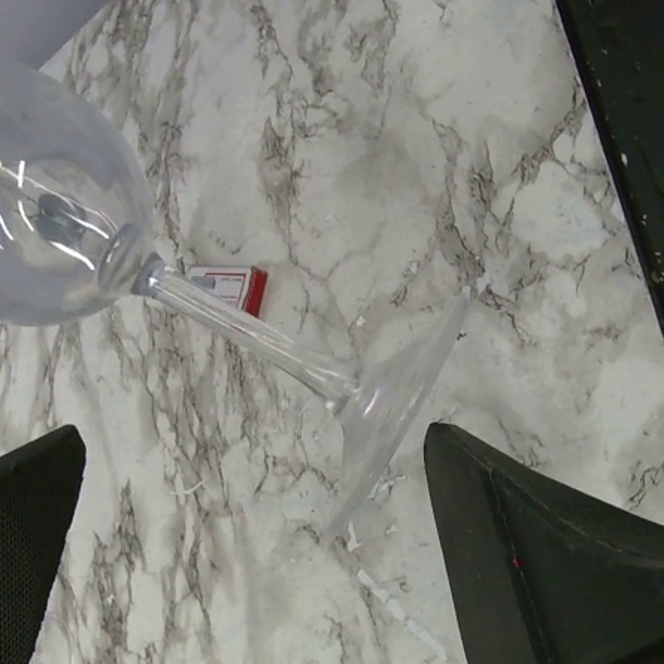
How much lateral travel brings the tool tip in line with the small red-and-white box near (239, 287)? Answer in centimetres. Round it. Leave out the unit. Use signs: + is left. 2
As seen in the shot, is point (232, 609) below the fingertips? yes
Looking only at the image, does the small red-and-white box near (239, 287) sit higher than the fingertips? yes
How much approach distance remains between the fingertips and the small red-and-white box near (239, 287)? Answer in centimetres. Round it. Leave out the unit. 23
